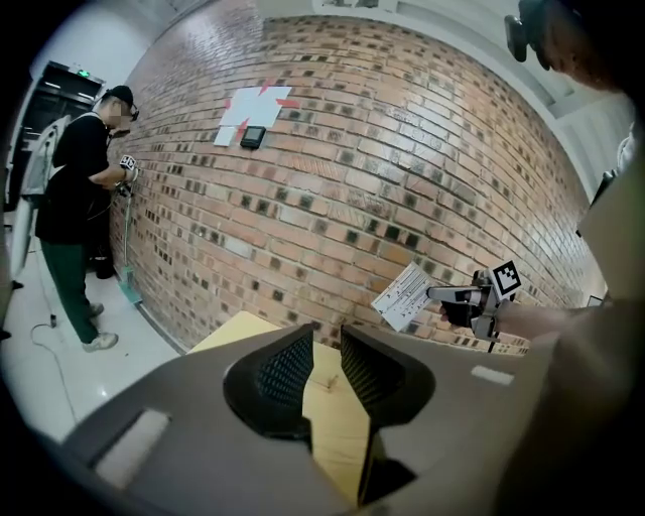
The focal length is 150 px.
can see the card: yes
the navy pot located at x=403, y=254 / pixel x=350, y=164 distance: no navy pot visible
